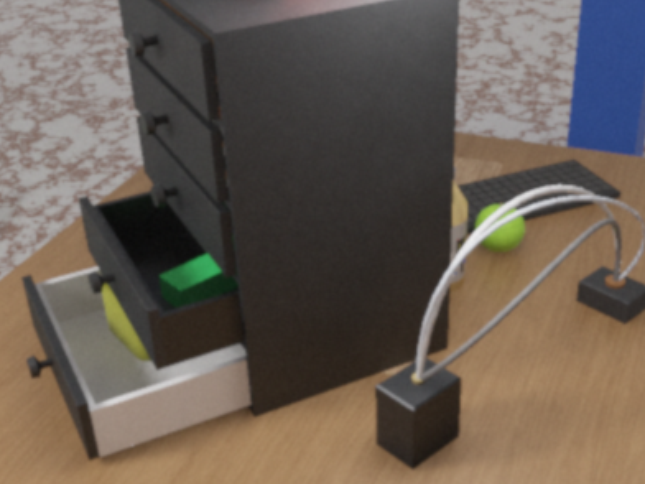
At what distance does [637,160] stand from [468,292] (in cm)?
51.1

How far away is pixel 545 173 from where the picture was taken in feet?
5.20

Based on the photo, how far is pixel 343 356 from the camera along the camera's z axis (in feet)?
3.75

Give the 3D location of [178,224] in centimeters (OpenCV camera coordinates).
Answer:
(-19.4, -2.3, 130.1)

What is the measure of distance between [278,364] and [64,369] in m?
0.24

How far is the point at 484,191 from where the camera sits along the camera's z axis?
154.2 centimetres

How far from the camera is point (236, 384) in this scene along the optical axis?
1.11 m

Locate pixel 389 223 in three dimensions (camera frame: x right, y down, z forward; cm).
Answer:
(7.5, -2.1, 108.2)

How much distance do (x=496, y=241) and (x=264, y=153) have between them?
520 mm

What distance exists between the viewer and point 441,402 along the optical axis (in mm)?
1026

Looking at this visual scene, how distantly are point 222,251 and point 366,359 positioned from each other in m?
0.25

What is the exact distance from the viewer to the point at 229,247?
3.331 feet

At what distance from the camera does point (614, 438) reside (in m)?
1.07

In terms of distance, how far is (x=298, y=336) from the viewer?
43.21 inches

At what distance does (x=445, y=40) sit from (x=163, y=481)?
55.6 centimetres

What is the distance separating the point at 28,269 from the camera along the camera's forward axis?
4.682ft

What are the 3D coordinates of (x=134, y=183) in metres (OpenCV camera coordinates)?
(-0.322, -0.100, 1.652)
